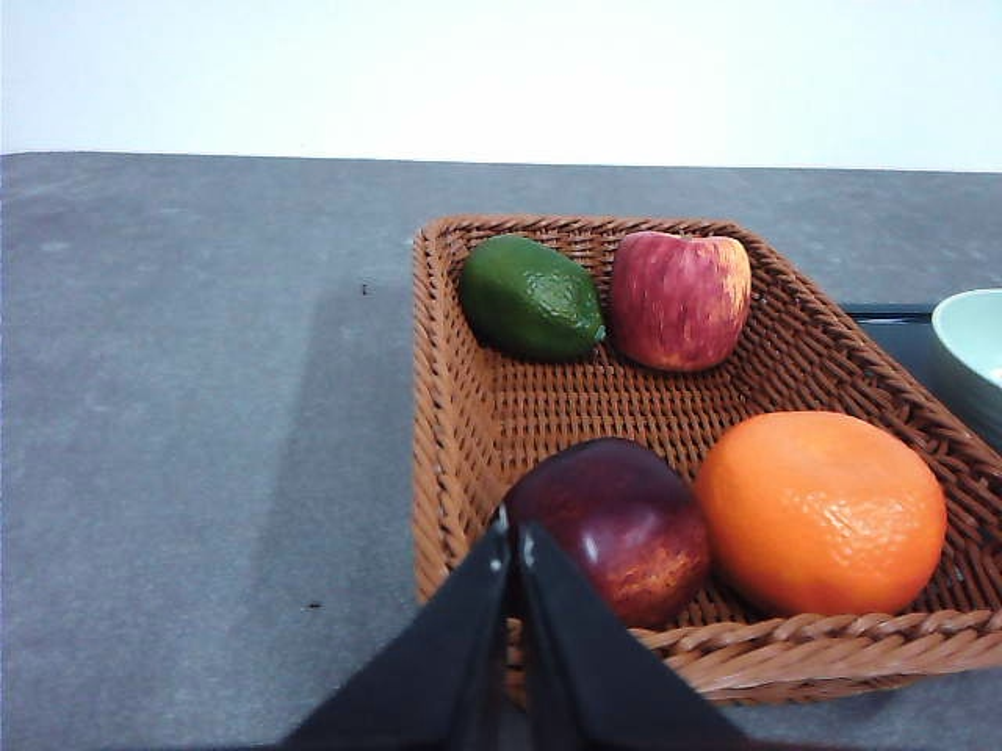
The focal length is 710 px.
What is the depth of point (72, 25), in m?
0.601
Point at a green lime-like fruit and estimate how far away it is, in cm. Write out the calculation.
Pixel: (531, 296)
Edges: (461, 272), (604, 332)
Size in pixels = √((604 − 461)² + (332 − 272)²) = 155 px
Physical size ≈ 7.9 cm
Depth = focal length × physical size / size in pixels = 710 × 7.9 / 155 = 36.2 cm
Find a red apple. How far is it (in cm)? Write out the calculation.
Pixel: (677, 299)
Edges: (611, 298), (749, 307)
Size in pixels = √((749 − 611)² + (307 − 298)²) = 138 px
Physical size ≈ 6.6 cm
Depth = focal length × physical size / size in pixels = 710 × 6.6 / 138 = 34.0 cm
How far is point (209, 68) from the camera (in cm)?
63.3
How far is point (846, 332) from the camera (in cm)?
31.5
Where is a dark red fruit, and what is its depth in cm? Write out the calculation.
Pixel: (619, 524)
Edges: (553, 457), (695, 591)
Size in pixels = √((695 − 553)² + (591 − 457)²) = 195 px
Physical size ≈ 5.7 cm
Depth = focal length × physical size / size in pixels = 710 × 5.7 / 195 = 20.8 cm
